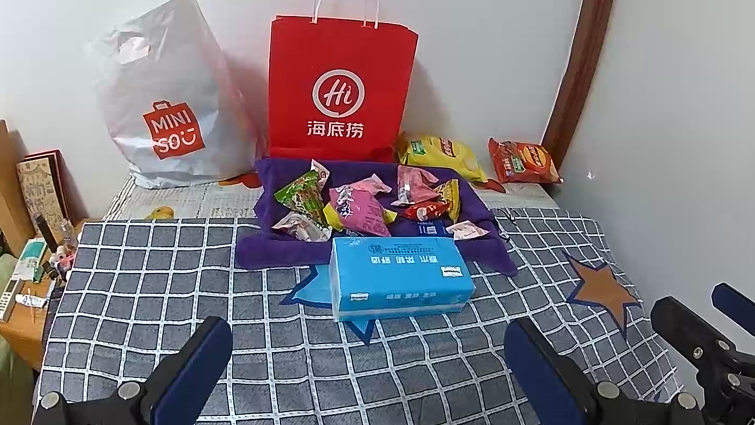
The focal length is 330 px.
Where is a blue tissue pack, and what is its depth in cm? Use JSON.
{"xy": [401, 280], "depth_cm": 34.8}
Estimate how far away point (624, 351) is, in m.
0.357
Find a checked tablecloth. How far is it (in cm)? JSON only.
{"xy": [320, 390], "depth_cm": 28.9}
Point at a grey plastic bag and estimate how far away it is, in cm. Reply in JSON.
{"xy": [165, 105], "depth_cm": 40.2}
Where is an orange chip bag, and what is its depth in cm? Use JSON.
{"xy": [524, 167], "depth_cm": 69.1}
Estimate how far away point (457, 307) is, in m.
0.382
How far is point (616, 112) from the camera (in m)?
0.565
